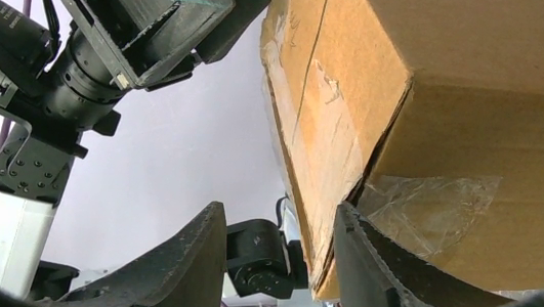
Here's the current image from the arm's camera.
Input: which one closer to camera, the spot at pixel [411, 154] or the spot at pixel [299, 93]?
Output: The spot at pixel [411, 154].
Input: Which of the spot at pixel [249, 169] and the spot at pixel [389, 48] is the camera farther from?
Output: The spot at pixel [249, 169].
Input: Can you tell how far the spot at pixel [181, 39] is from the camera? (in inches) Roughly is fine.
Output: 11 in.
Input: How far is the spot at pixel [390, 166] from where the picture was taken? (in inches) Roughly is fine.
Output: 5 in.
